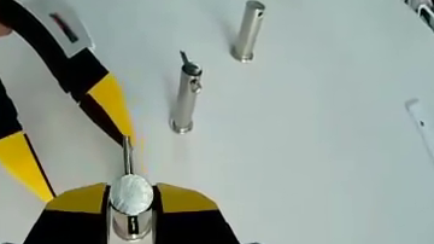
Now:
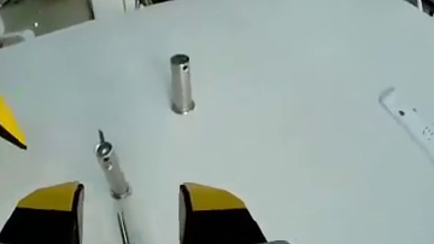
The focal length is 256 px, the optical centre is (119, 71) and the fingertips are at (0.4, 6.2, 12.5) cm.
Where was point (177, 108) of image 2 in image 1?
[237, 54]
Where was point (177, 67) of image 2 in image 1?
[252, 11]
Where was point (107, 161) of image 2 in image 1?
[195, 83]
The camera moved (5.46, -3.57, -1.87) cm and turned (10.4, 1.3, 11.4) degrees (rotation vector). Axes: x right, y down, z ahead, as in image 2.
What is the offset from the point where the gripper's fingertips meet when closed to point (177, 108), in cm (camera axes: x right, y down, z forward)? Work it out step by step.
In image 1: (237, 54)
Lens distortion: too large to triangulate
Depth: about 27.5 cm
Right of the camera: about 6.4 cm
Down from the camera: about 4.0 cm
Offset = (right, down, depth) - fingertips = (6.4, 4.0, 27.5) - (0.4, 6.2, 12.5) = (6.0, -2.2, 15.0) cm
If I closed now, would that point be between the fingertips? no
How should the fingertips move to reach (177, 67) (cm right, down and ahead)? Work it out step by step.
In image 1: (252, 11)
Lens distortion: too large to triangulate
Depth: about 24.3 cm
Right of the camera: about 5.6 cm
Down from the camera: about -0.5 cm
Offset = (right, down, depth) - fingertips = (5.6, -0.5, 24.3) - (0.4, 6.2, 12.5) = (5.2, -6.7, 11.8) cm
If I closed now, would that point be between the fingertips? no
